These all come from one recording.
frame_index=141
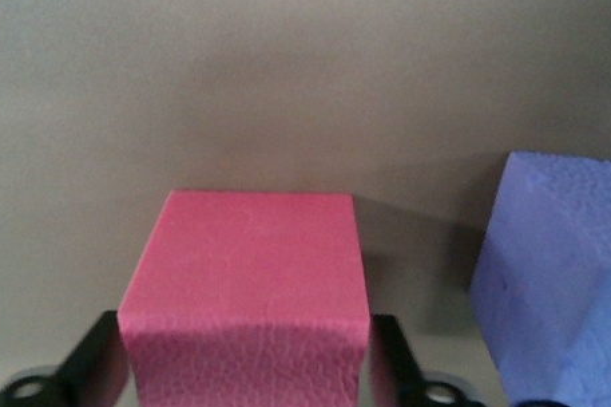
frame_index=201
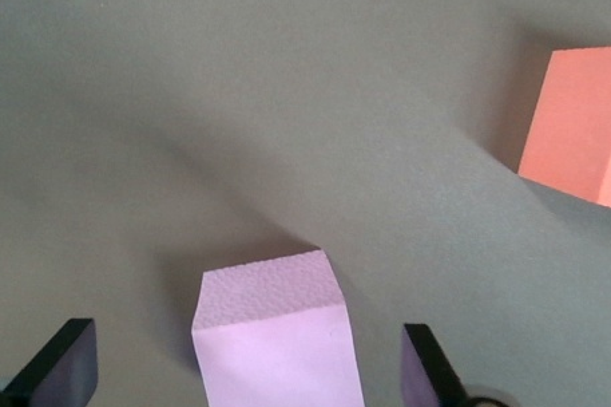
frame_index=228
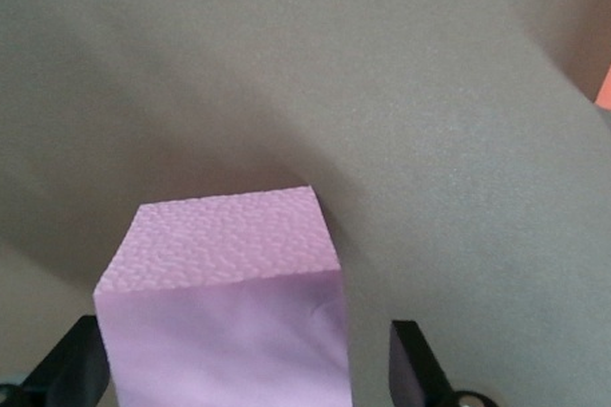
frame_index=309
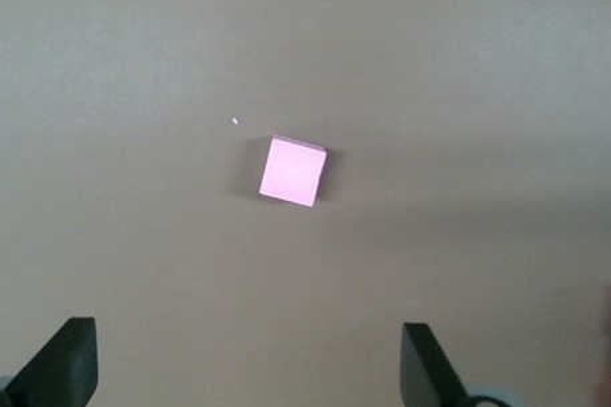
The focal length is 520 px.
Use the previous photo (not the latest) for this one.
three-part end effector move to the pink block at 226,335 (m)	left by 0.003; up by 0.022; back by 0.038
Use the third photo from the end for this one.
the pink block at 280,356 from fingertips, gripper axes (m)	right by 0.009; down by 0.017; forward by 0.029
